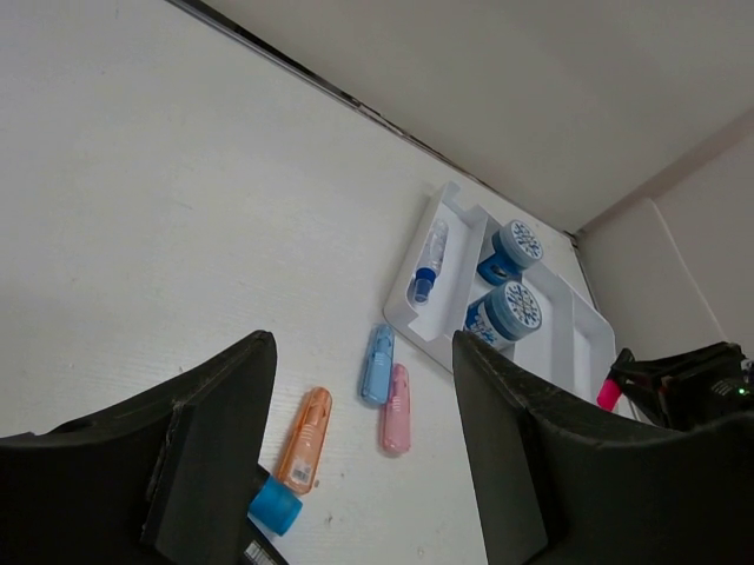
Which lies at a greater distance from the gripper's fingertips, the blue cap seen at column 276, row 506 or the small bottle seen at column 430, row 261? small bottle
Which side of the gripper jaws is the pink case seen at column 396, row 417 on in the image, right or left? right
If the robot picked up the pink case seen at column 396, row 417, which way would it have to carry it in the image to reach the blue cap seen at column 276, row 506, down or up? down
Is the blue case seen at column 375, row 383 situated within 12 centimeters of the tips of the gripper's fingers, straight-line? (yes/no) no
